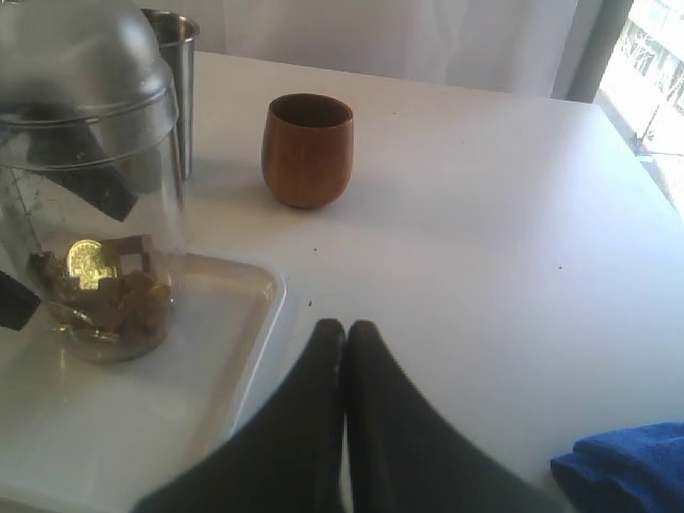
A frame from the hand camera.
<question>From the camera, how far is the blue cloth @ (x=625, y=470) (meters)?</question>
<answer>Roughly 0.240 meters from the viewpoint.</answer>
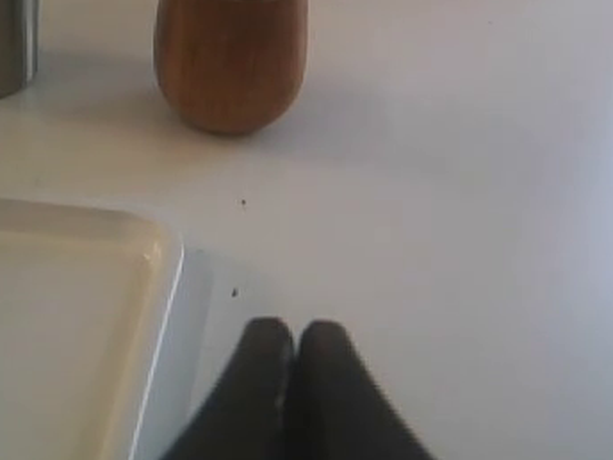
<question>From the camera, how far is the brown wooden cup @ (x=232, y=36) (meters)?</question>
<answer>Roughly 0.390 meters from the viewpoint.</answer>
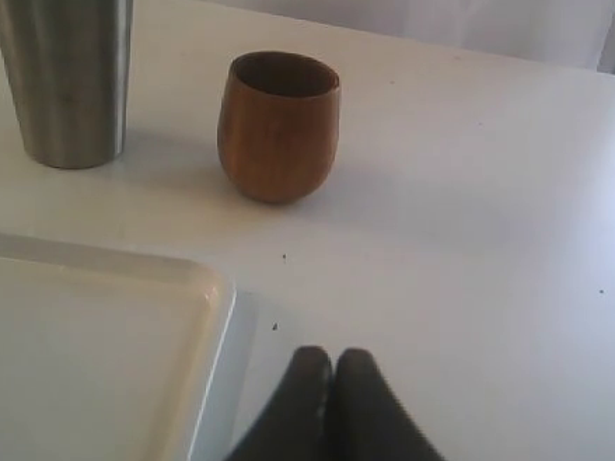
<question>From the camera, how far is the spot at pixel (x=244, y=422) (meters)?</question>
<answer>Roughly 0.302 meters from the viewpoint.</answer>
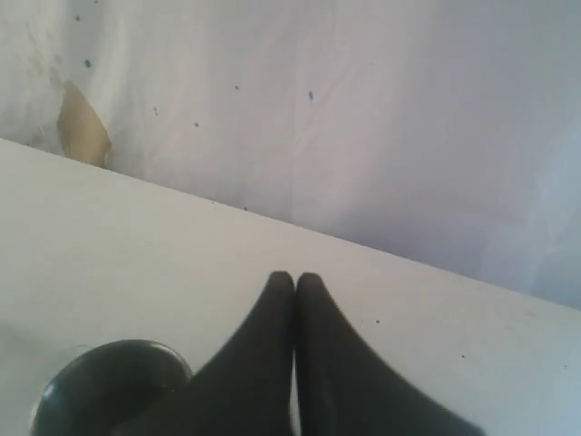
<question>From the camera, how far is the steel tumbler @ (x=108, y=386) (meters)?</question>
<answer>Roughly 0.302 meters from the viewpoint.</answer>
